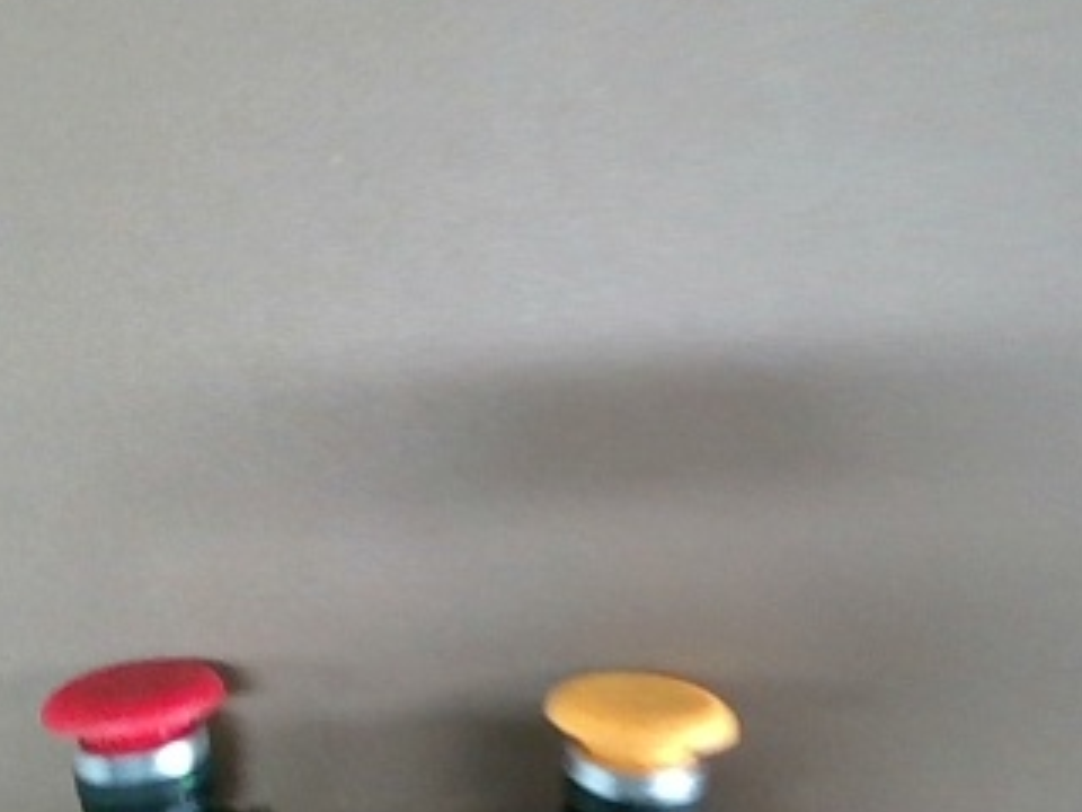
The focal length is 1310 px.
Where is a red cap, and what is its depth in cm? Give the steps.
Location: (143, 705)
Opposite edges: (42, 707), (218, 707)
Size in pixels = 218 - 42 = 176 px
Physical size ≈ 3.8 cm
Distance from the camera = focal length × physical size / size in pixels = 1310 × 3.8 / 176 = 28.3 cm
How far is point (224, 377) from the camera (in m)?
0.29
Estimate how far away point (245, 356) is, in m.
0.29
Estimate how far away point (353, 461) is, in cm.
29.4
